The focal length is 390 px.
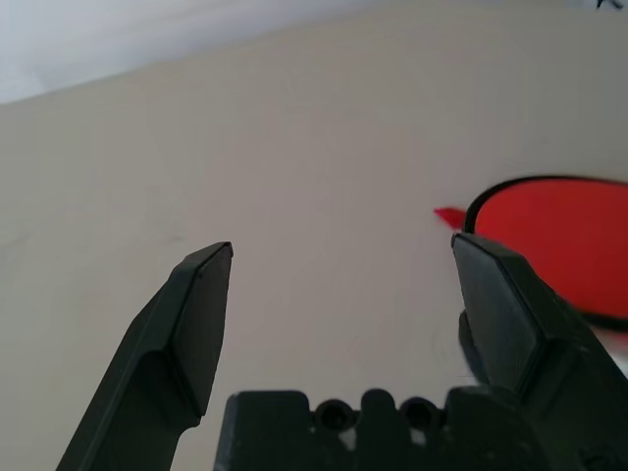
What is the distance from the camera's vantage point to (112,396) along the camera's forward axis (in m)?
0.067

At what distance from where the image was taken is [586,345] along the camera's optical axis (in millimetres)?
71

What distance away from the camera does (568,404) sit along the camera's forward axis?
0.072 meters

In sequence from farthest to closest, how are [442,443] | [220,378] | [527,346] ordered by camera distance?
1. [220,378]
2. [527,346]
3. [442,443]

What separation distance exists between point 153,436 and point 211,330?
30 mm

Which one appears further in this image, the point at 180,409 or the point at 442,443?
the point at 180,409

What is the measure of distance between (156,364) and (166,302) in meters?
0.015

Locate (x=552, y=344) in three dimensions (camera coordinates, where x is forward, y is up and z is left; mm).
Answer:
(73, -20, -45)

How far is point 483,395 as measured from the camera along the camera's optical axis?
6.2 centimetres

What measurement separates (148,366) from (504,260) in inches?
3.28

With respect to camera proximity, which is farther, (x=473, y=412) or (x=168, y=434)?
(x=168, y=434)

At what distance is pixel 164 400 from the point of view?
8.1 cm

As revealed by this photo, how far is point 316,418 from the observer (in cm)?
6.1

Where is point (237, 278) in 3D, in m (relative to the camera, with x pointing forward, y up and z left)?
(0.312, -0.032, 0.061)

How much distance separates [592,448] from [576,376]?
1.3cm

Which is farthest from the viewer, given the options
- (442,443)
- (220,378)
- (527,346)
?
(220,378)

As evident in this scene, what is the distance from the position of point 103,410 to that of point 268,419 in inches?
1.13

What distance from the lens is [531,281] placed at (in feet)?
0.286

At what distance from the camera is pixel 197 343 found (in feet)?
0.298

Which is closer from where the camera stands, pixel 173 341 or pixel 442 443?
pixel 442 443

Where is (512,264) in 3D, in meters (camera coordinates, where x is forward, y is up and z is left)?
(0.093, -0.006, -0.048)

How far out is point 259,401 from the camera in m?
0.063
